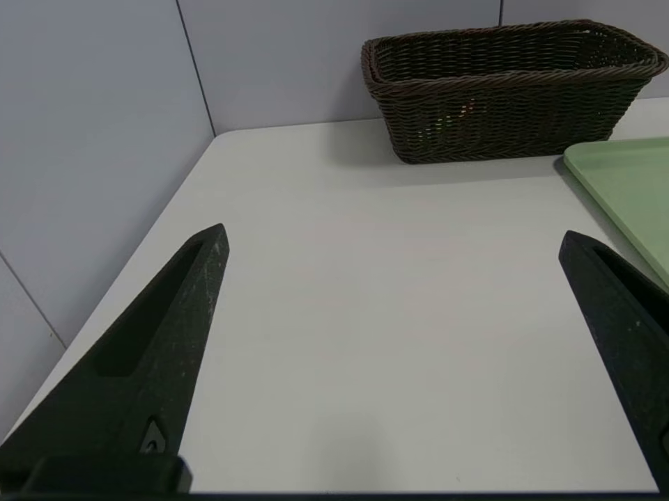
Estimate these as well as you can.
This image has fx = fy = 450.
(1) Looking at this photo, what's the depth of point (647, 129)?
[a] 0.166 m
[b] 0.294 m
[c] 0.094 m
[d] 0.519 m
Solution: d
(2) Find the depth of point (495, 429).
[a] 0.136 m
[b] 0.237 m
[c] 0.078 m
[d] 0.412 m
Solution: b
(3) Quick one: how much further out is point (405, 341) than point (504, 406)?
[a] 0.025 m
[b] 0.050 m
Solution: b
